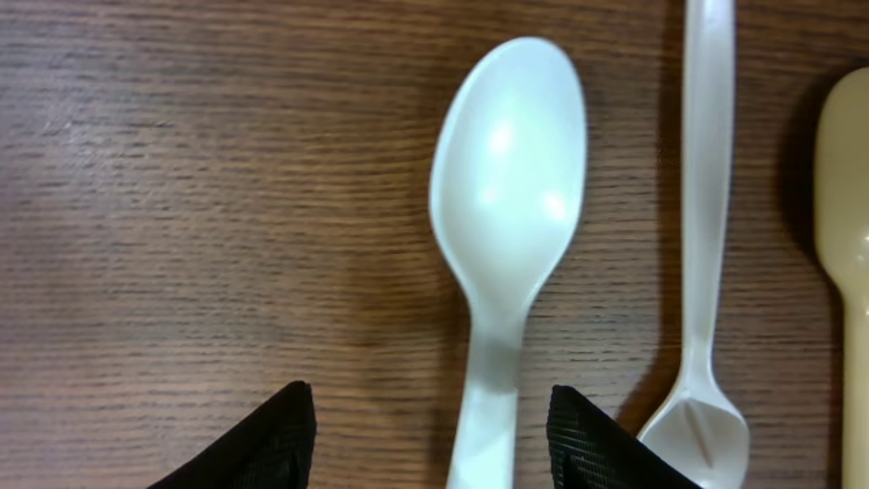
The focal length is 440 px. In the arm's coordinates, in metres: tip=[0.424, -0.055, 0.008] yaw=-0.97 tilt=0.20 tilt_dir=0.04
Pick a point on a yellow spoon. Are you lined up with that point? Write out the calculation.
Yellow spoon: pixel (843, 128)
Where the gripper would land: (422, 359)
Error right in the image ≈ 0.093 m
Error up in the image ≈ 0.058 m
Image right, in the arm's axes = (cos(yaw), sin(yaw)) = (cos(-0.97), sin(-0.97)) = (0.565, -0.825)
Image up, in the arm's axes = (-sin(yaw), cos(yaw)) = (0.825, 0.565)
Move = error right * image right + error up * image up = 0.093 * (0.565, -0.825) + 0.058 * (0.825, 0.565) = (0.100, -0.044) m
Target = tip + move = (0.424, -0.055) + (0.100, -0.044) = (0.524, -0.099) m
Distance to move = sqrt(0.100^2 + (-0.044)^2) = 0.109 m
Lined up (within 0.02 m)? 0.109 >= 0.02, so no
